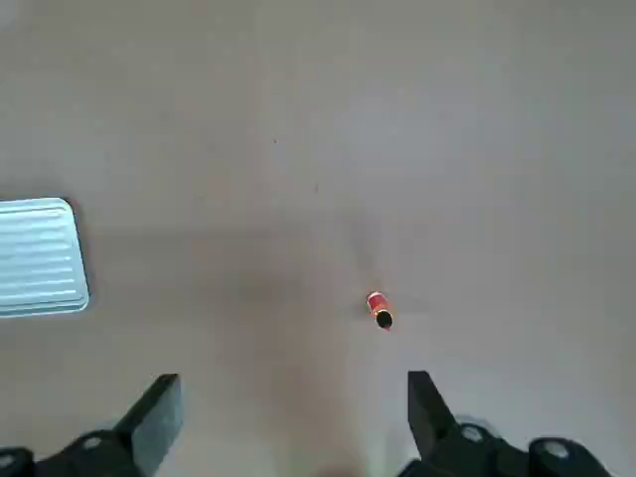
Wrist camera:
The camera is six hundred forty-four millimetres above the tabletop.
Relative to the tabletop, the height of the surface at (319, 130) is zero millimetres.
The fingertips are five hundred millimetres off the tabletop.
